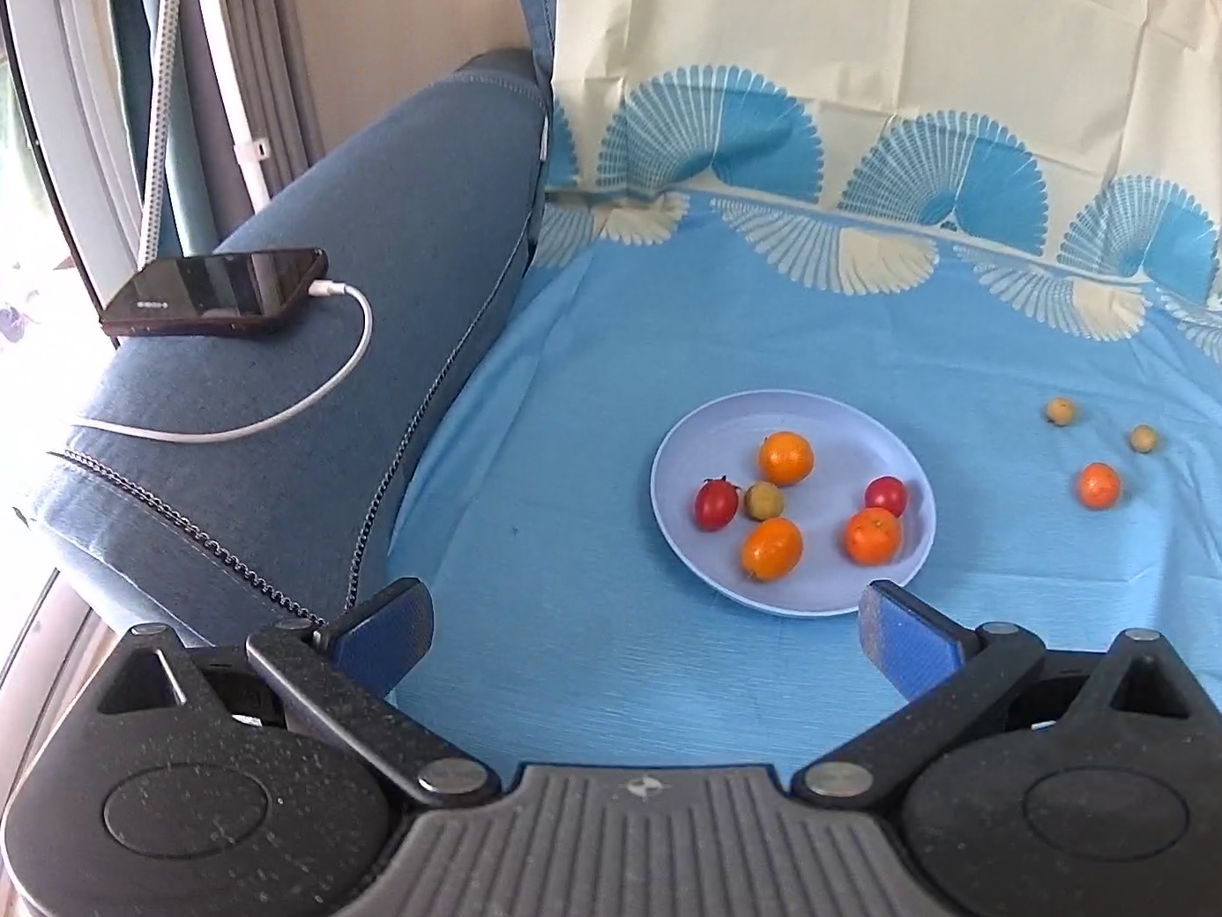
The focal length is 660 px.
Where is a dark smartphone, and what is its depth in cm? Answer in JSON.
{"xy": [234, 293], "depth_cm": 32.6}
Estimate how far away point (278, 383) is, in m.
0.311
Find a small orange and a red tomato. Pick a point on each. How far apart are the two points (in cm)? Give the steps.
Small orange: pixel (783, 456), depth ≈ 44.5 cm
Red tomato: pixel (714, 508), depth ≈ 41.7 cm
Gap in the image plane ≈ 6.0 cm
Depth gap = 44.5 − 41.7 = 2.8 cm
Distance = √(gap in the image plane² + depth gap²) = √(6.0² + 2.8²) = 6.6 cm
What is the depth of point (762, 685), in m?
0.353
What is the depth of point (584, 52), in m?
0.634
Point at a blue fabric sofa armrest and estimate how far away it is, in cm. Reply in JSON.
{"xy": [219, 540], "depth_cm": 25.6}
